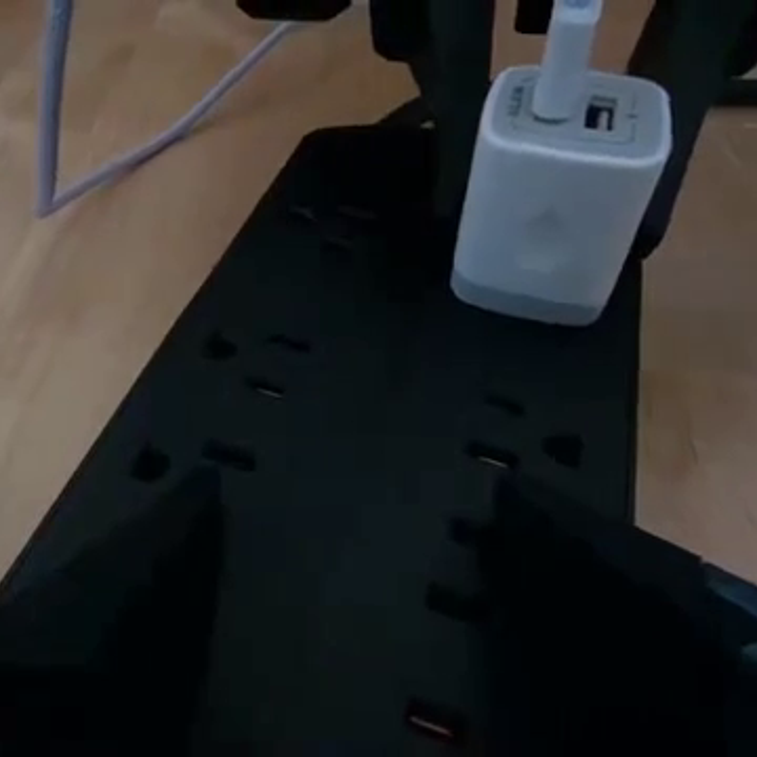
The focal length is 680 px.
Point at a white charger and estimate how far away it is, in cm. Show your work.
Position in the image: (573, 129)
Endpoints: (478, 143), (657, 178)
Span in the image = sqrt((657 - 478)**2 + (178 - 143)**2) = 182 px
Physical span ~ 2.8 cm
Distance = focal length * physical span / span in the image = 680 * 2.8 / 182 = 10.5 cm
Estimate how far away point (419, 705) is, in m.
0.085
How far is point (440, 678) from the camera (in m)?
0.087
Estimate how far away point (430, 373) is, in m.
0.119
